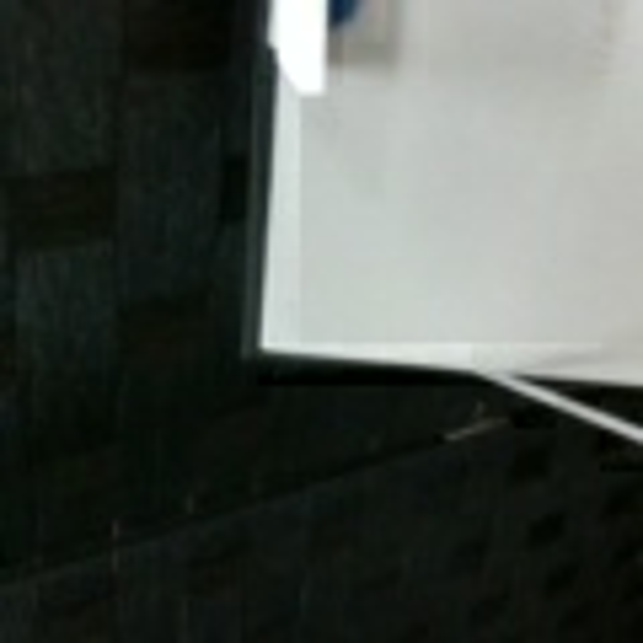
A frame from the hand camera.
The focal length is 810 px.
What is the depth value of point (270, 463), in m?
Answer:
around 0.417 m
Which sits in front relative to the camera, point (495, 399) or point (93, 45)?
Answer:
point (93, 45)
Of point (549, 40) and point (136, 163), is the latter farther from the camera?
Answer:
yep
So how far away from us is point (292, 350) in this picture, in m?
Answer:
around 0.269 m
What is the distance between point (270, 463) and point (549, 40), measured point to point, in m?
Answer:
around 0.261 m
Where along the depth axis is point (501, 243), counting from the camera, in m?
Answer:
around 0.249 m
